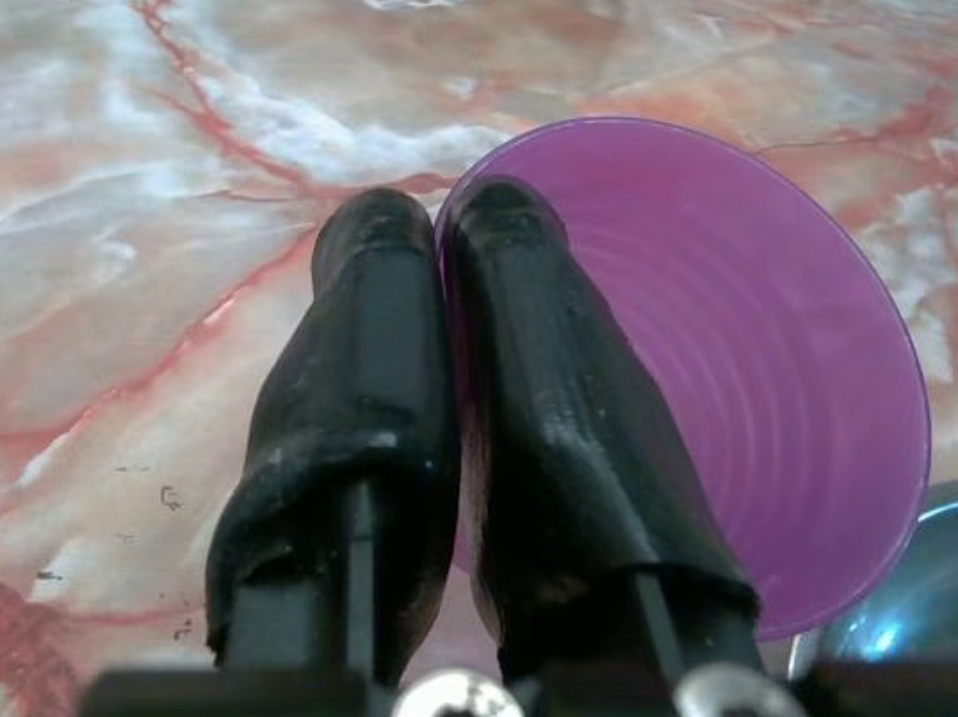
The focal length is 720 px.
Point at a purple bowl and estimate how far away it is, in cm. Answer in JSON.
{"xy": [732, 346], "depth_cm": 14.1}
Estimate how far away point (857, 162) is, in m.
0.359
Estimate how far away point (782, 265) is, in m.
0.134
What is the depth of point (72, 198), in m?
0.268
